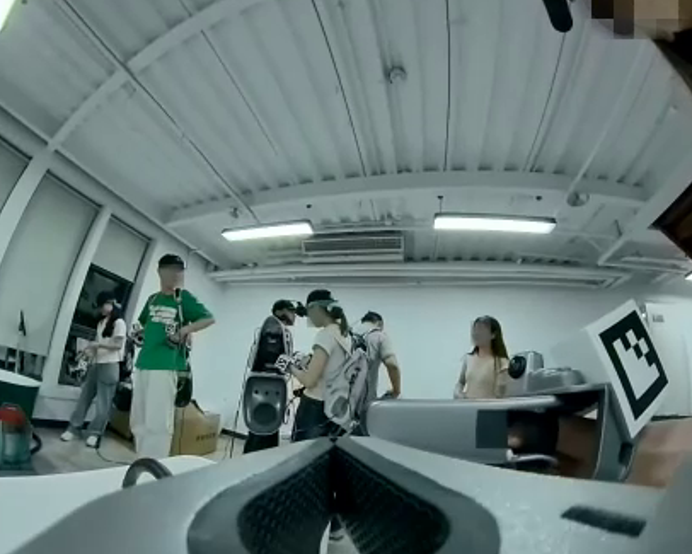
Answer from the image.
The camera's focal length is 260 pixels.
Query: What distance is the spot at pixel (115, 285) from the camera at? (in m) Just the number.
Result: 2.60
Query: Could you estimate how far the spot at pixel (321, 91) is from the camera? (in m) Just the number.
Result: 1.70
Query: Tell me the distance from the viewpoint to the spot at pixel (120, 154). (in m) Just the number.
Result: 2.10
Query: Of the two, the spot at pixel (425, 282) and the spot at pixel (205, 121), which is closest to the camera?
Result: spot at pixel (205, 121)
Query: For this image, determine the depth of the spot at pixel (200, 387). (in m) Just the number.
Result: 3.54
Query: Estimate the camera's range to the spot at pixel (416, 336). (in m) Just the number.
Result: 3.38
